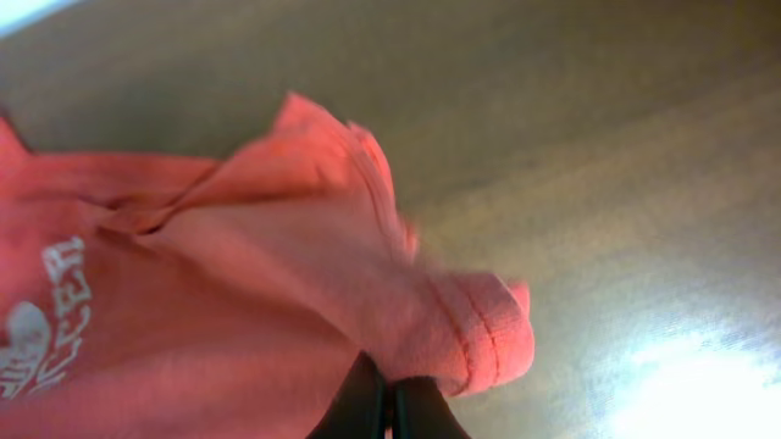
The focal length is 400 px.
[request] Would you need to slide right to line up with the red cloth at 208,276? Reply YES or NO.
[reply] NO
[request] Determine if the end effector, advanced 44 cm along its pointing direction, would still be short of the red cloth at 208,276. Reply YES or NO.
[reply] NO
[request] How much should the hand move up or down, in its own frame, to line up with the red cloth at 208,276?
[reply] 13.5 cm down
